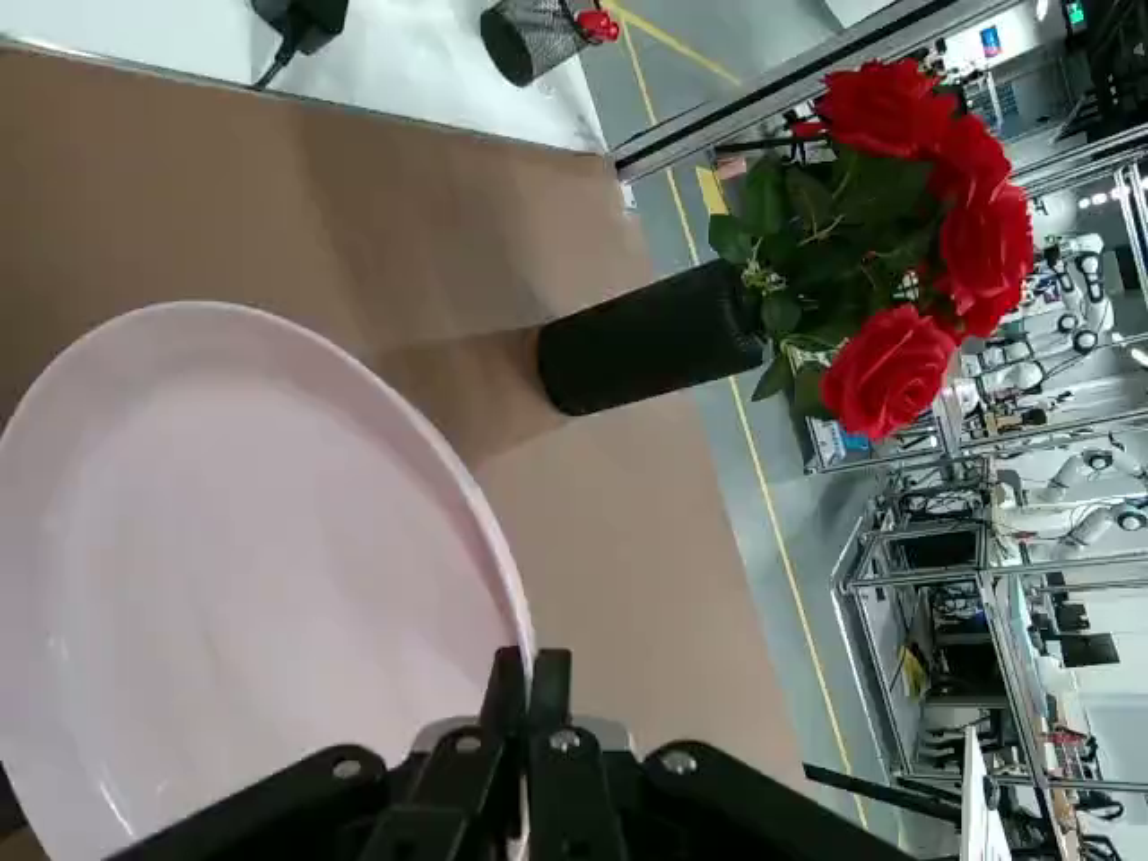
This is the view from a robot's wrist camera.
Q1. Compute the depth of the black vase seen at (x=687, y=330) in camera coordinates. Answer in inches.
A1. about 21.8 in

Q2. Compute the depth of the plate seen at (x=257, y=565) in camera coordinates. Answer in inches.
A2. about 7.3 in

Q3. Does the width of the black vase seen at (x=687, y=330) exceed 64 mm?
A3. yes

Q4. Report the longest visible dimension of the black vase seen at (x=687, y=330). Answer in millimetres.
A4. about 202 mm

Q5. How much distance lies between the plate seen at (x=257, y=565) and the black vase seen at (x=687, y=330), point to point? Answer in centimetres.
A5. about 42.5 cm

